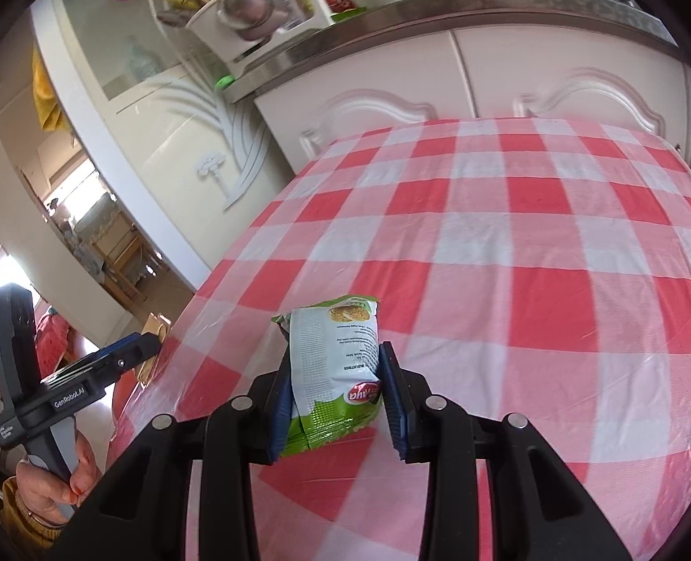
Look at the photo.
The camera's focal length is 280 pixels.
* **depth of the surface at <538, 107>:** 10.3 inches
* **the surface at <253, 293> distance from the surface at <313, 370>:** 6.3 inches
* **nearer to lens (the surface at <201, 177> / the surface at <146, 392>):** The surface at <146, 392>
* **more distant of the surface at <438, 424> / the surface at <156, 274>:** The surface at <156, 274>
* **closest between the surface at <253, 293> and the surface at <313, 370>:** The surface at <313, 370>
